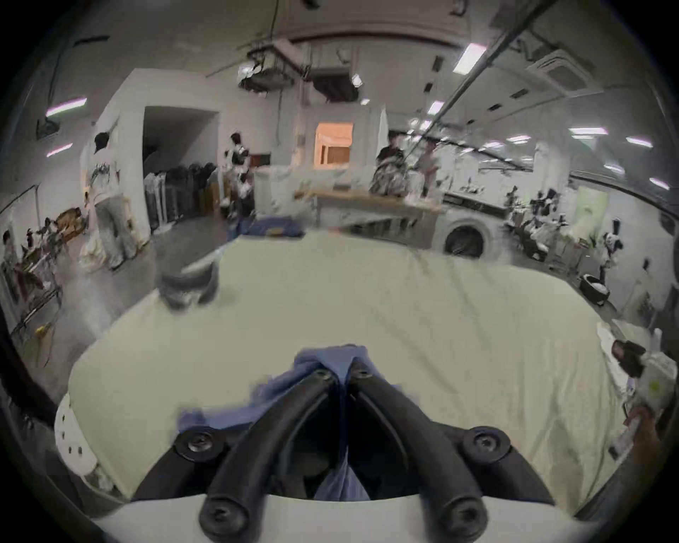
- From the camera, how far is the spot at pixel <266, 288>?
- 0.51 m
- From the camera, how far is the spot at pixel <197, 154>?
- 3.49 m
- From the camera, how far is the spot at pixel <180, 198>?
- 3.20 m
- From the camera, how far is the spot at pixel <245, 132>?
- 3.99 m
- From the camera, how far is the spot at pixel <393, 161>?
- 1.23 m
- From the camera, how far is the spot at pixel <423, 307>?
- 0.51 m
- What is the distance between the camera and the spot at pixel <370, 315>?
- 0.47 m
